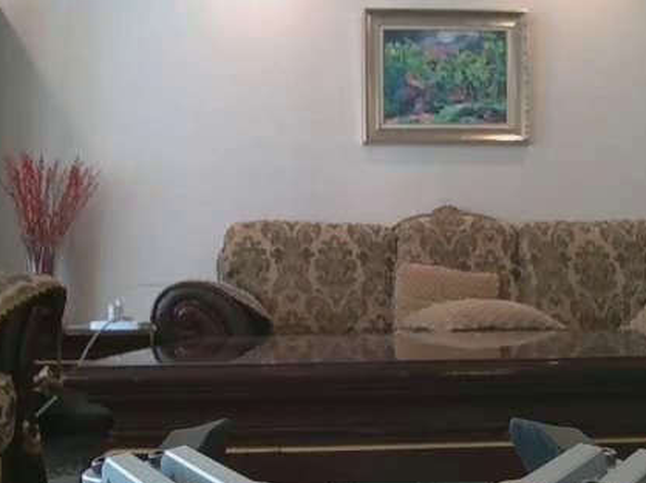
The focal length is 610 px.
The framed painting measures 79.1cm across.
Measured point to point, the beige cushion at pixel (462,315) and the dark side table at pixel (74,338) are 128.7cm apart.
